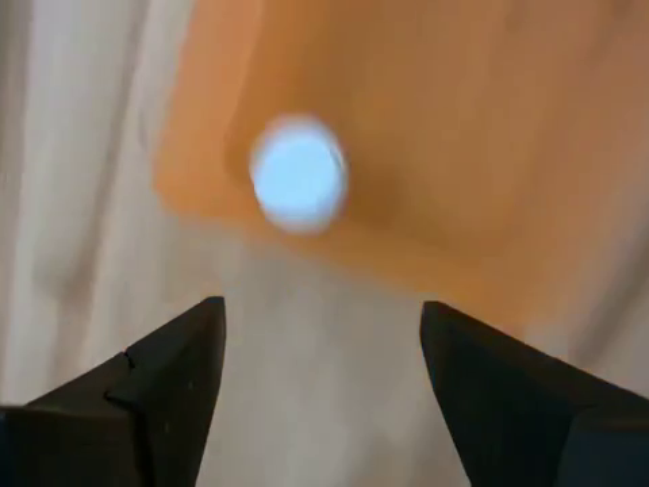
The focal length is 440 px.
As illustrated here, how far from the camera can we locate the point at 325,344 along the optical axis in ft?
0.878

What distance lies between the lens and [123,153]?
24.5cm

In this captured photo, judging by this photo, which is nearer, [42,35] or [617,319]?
[42,35]

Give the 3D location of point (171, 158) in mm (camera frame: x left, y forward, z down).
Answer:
(88, 244, -48)

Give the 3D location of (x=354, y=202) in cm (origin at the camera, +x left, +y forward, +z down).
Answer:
(-1.6, 24.4, -2.3)

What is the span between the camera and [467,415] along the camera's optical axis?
8.6 centimetres

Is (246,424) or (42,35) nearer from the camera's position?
(42,35)

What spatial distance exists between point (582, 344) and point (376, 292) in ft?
0.391

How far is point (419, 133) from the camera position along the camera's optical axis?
23.4 centimetres

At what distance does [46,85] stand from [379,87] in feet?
0.616

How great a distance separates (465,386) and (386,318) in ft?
0.578

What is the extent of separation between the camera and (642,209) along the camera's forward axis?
237mm

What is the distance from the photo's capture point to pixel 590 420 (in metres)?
0.059

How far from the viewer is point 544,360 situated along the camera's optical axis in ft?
0.251

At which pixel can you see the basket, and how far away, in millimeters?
[449,123], 232 millimeters

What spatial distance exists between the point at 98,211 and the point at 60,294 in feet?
0.212

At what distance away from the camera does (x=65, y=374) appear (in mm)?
286
